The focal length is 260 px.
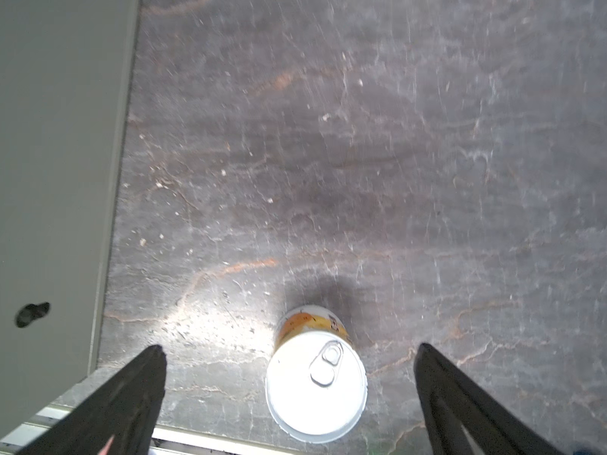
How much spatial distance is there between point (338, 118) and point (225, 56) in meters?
0.126

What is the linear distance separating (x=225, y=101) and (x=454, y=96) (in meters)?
0.227

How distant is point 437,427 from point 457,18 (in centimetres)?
32.6

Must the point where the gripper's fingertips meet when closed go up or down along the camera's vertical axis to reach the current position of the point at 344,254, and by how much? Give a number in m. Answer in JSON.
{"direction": "up", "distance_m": 0.023}

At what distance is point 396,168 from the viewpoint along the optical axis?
0.254 meters

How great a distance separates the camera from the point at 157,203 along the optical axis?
24.2cm

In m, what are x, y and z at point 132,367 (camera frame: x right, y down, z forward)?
(-0.054, 0.041, 0.079)

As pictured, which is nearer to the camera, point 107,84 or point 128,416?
point 128,416

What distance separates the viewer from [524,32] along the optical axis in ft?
0.850

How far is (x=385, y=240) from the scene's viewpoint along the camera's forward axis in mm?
254

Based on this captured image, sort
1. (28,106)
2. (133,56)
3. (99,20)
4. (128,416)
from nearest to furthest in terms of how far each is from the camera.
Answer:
(128,416), (28,106), (99,20), (133,56)

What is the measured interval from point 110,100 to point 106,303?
17.9 cm

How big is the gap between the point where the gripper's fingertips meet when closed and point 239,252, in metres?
0.163

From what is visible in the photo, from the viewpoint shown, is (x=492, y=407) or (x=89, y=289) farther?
(x=89, y=289)

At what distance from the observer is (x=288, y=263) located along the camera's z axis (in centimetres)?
24.9

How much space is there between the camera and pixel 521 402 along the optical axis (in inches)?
10.34

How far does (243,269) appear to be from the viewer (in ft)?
0.810

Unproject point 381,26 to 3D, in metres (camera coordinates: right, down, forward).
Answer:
(0.077, -0.188, 0.251)

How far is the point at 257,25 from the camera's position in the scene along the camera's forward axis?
9.63 inches

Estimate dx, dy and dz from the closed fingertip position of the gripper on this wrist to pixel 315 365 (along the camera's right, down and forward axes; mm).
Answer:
(15, 48, 95)

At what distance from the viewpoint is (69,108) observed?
17.8cm

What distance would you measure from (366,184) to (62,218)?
25.7 centimetres

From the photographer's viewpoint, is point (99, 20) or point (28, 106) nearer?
point (28, 106)

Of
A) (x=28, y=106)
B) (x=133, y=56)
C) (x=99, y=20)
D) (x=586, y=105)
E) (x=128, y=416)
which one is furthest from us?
(x=586, y=105)

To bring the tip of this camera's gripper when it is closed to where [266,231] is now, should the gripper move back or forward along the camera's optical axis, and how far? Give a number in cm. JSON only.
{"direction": "forward", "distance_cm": 15.2}

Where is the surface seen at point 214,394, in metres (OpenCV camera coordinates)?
(-0.086, 0.150, 0.246)

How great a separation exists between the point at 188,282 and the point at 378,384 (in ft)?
0.675
